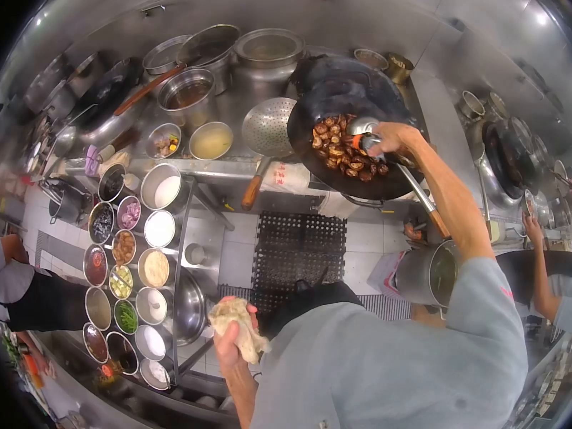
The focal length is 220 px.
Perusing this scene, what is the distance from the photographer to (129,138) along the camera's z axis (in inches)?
29.73

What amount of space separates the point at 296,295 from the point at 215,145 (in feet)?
3.340

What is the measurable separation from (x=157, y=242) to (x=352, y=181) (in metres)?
0.620

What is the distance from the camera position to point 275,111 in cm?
77.3

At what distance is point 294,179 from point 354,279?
0.948 metres

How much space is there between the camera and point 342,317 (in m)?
0.413

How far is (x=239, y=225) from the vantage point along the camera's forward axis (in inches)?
57.22

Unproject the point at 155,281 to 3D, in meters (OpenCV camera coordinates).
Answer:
(-0.399, 0.204, 0.562)

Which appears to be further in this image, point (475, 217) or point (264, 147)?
point (264, 147)

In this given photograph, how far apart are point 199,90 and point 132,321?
2.915 ft

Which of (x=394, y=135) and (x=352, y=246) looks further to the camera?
(x=352, y=246)

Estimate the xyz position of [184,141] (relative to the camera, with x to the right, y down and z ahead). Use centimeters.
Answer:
(-43.3, -30.3, 82.3)

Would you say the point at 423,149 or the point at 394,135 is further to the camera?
the point at 394,135

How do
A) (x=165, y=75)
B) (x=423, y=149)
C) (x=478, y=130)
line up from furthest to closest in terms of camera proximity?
(x=478, y=130) → (x=165, y=75) → (x=423, y=149)

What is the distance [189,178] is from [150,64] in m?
0.732

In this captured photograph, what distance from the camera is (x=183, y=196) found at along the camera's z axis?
0.708 m

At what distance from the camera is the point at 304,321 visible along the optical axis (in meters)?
0.441

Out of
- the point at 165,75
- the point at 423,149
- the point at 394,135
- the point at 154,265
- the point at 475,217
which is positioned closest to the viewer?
the point at 475,217

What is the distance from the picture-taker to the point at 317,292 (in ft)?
4.490

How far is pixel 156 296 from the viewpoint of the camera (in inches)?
23.42

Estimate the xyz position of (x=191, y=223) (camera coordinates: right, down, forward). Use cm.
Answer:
(-62.3, 5.9, 136.2)

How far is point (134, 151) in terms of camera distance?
2.650ft

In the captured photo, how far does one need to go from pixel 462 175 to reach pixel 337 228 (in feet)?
2.937
